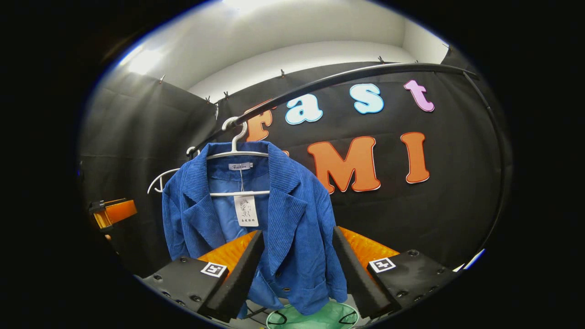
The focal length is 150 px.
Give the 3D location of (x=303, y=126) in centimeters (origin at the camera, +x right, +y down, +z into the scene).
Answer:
(5.8, -29.0, 86.3)

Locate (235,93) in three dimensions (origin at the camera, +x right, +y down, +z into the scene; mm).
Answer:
(-533, -761, 1096)

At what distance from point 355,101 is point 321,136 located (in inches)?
14.11

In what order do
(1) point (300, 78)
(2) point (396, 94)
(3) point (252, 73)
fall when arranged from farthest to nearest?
(3) point (252, 73) > (1) point (300, 78) > (2) point (396, 94)

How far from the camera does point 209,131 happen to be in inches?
39.06

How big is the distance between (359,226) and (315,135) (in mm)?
652

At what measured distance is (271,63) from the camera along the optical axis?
128.9 cm

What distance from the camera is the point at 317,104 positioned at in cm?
86.0

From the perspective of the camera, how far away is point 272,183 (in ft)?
0.940

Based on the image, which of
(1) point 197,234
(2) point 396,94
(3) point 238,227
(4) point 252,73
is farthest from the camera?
(4) point 252,73

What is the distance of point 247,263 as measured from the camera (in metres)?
0.084

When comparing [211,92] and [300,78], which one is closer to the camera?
[300,78]

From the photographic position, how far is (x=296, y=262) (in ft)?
0.920

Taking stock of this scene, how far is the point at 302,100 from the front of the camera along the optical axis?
897mm

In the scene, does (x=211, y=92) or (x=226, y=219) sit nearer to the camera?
(x=226, y=219)

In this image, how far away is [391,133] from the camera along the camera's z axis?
2.299ft

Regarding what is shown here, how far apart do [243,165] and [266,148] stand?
6.8cm

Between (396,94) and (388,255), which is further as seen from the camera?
(396,94)

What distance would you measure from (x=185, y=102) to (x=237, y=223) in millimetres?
1134

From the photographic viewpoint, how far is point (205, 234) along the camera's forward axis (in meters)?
0.241

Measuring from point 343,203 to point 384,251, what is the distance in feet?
2.353

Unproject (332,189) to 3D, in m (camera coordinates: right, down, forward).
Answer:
(0.206, 0.129, 0.767)

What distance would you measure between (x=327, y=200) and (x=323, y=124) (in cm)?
62.9
